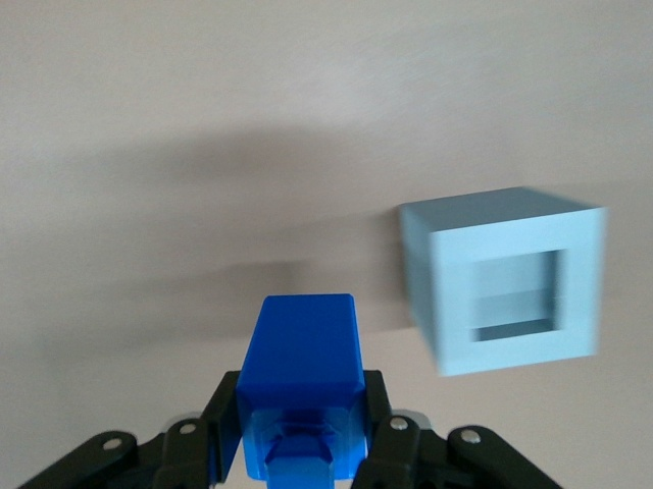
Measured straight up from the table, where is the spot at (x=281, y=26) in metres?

It's 0.000 m up.

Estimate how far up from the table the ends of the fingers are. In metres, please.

I'd estimate 0.141 m.

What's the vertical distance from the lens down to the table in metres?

The camera is at 0.275 m.

